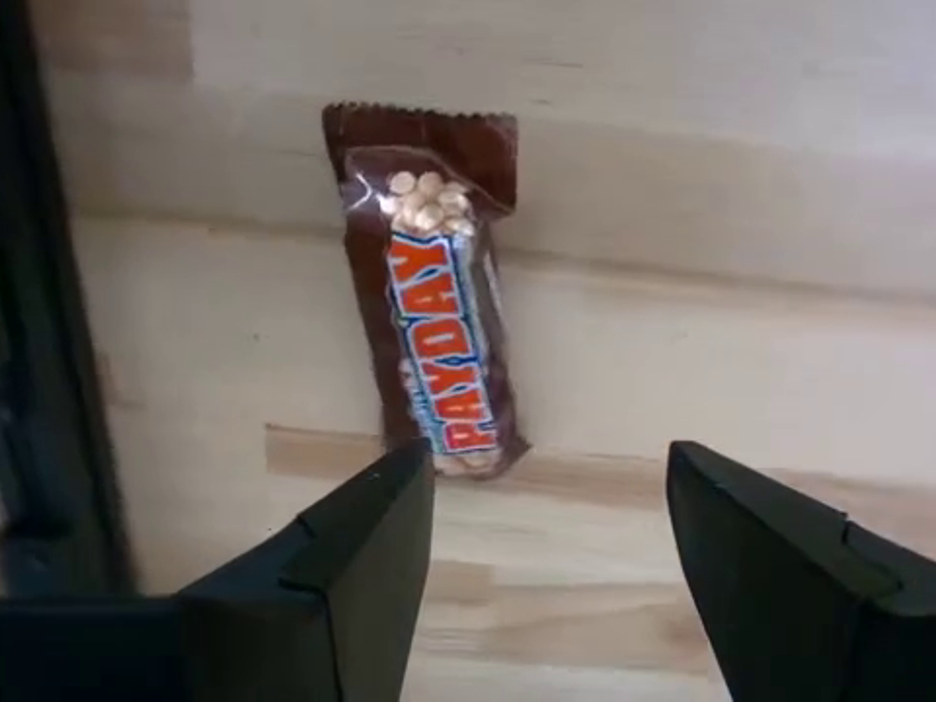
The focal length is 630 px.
Straight-line range from the fingertips to the brown candy bar at pixel (435, 293): 4.8 cm.
